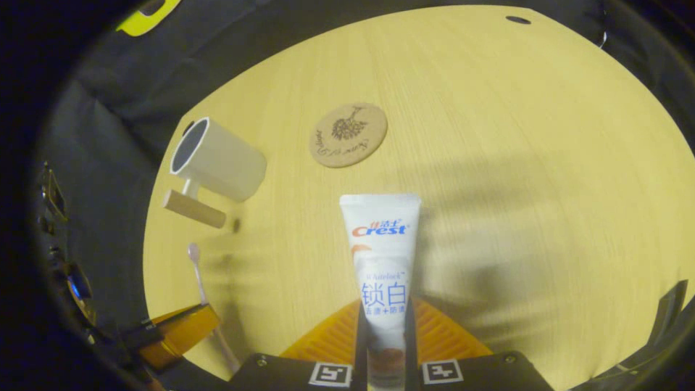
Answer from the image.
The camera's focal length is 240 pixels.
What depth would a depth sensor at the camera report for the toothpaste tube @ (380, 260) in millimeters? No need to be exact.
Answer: The toothpaste tube @ (380, 260) sits about 110 millimetres away.
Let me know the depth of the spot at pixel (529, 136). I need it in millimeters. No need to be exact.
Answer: About 141 millimetres.
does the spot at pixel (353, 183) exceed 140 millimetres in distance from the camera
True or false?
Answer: true
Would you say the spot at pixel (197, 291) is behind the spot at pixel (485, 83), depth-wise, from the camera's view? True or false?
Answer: true
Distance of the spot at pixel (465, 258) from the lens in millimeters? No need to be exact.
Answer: Approximately 132 millimetres.
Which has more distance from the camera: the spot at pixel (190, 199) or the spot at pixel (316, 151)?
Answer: That would be the spot at pixel (316, 151).
